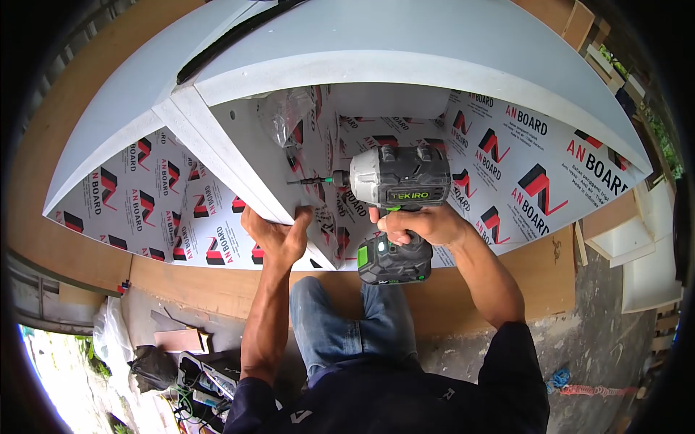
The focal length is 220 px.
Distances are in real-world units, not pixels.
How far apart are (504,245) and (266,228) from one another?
1.970 ft

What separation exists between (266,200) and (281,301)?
0.618ft

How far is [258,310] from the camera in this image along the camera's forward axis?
324mm

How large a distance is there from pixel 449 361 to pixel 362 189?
872 mm

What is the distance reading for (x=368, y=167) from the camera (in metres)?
0.206

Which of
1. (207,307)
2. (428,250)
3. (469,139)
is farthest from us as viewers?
(207,307)

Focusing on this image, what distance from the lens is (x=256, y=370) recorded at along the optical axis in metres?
0.301

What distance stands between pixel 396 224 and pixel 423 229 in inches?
1.26

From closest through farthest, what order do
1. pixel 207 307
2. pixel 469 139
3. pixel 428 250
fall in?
pixel 428 250, pixel 469 139, pixel 207 307

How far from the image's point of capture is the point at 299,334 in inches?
23.27

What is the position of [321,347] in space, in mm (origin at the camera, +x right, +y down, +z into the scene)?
(-74, 317, 541)

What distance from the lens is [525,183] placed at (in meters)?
0.413

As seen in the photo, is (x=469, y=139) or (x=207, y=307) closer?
(x=469, y=139)

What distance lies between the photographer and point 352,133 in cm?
92.1

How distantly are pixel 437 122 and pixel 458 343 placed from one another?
0.992m

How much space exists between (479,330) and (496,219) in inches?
20.04

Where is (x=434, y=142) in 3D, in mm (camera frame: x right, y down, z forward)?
(370, -375, 868)

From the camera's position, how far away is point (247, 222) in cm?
26.1

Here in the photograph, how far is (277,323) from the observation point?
0.335m

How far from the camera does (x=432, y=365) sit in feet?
2.404

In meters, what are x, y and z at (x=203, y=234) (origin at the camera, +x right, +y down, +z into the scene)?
(-0.631, 0.021, 0.825)
